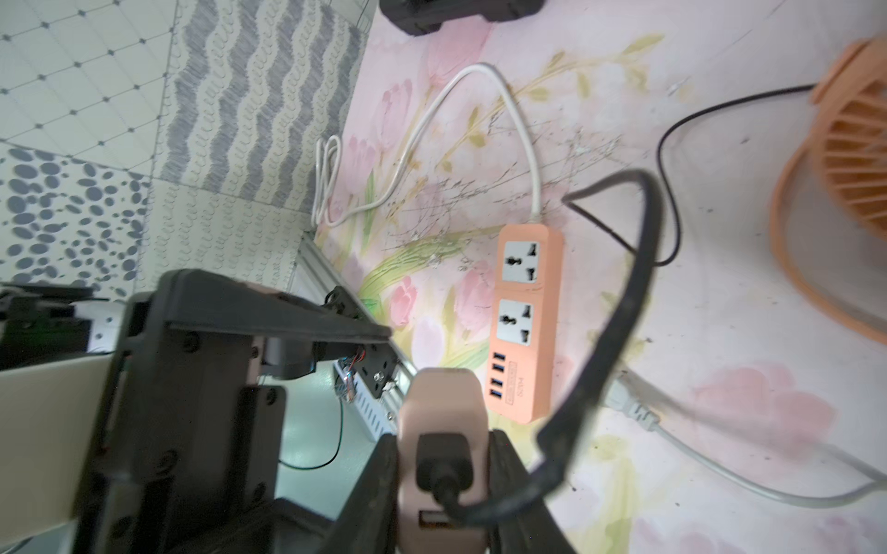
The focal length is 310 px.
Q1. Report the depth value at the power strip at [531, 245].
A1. Around 269mm.

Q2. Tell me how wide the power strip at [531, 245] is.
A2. Around 55mm.

